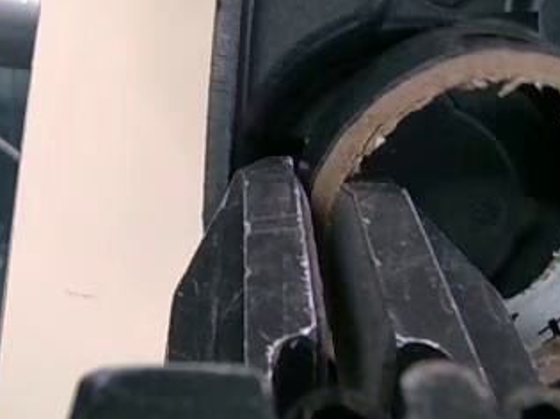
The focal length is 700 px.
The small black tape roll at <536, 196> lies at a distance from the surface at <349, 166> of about 3.3 centimetres.
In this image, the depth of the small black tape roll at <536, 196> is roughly 10.9 centimetres.
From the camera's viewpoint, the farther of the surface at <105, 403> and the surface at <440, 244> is the surface at <440, 244>.
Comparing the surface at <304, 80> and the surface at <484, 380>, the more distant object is the surface at <304, 80>.
